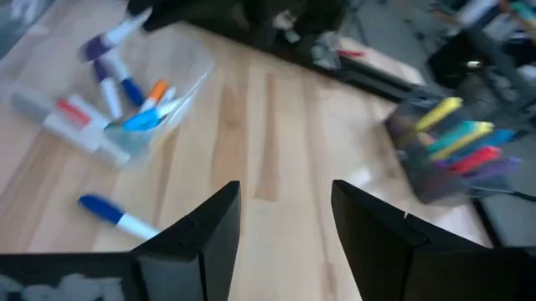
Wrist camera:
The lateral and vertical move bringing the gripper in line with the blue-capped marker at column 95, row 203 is one hundred sixty millimetres left and seventy-two millimetres down.
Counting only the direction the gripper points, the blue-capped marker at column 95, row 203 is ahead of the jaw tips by one hundred nine millimetres.
